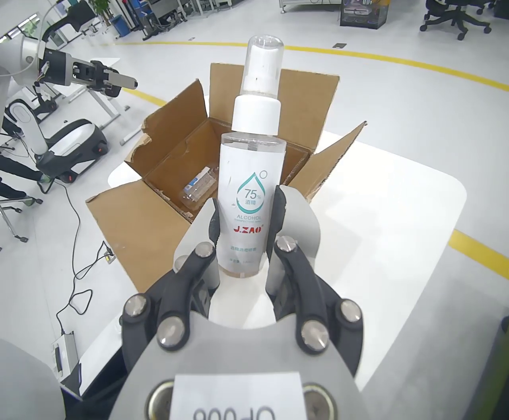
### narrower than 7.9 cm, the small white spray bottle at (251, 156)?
Yes.

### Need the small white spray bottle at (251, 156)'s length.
Approx. 14.6 cm.

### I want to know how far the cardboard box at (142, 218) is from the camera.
Approx. 33.7 cm.

